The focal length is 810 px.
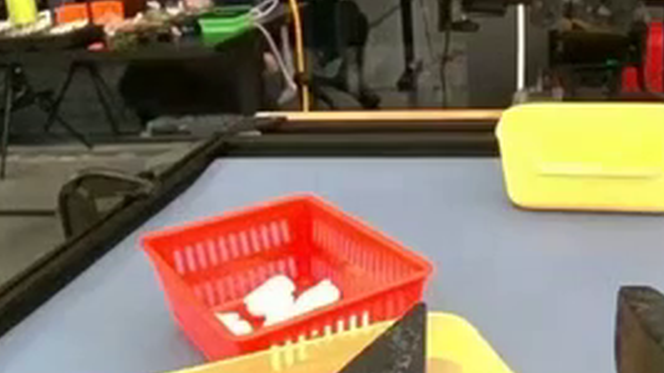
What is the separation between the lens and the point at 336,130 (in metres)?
0.843

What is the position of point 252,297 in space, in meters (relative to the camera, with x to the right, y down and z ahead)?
(-0.047, 0.068, 0.506)

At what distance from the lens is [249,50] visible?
2.338 metres

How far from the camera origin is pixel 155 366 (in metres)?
0.459

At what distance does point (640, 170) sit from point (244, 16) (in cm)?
178.2

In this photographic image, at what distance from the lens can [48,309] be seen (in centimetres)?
53.9

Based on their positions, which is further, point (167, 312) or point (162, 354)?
point (167, 312)

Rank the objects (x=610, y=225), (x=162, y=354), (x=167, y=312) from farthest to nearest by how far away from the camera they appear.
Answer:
(x=610, y=225) > (x=167, y=312) > (x=162, y=354)

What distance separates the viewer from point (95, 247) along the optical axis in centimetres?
61.3

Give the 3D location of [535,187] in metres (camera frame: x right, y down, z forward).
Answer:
(0.157, 0.001, 0.603)

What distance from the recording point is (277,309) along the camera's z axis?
0.485 meters

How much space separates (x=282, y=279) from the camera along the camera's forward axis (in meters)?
0.519

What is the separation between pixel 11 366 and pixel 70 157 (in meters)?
3.443

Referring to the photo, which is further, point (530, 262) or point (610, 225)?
point (610, 225)

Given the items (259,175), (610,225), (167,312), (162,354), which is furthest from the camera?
(259,175)

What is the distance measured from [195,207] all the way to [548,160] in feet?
0.971

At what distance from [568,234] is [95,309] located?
323 mm

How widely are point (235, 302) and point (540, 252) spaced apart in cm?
20.7

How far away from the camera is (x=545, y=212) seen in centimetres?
60.8

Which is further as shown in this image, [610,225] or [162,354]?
[610,225]

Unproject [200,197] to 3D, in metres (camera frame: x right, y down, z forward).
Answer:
(-0.110, 0.010, 0.713)

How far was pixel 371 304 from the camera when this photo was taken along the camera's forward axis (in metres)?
0.401

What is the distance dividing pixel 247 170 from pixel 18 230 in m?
2.458
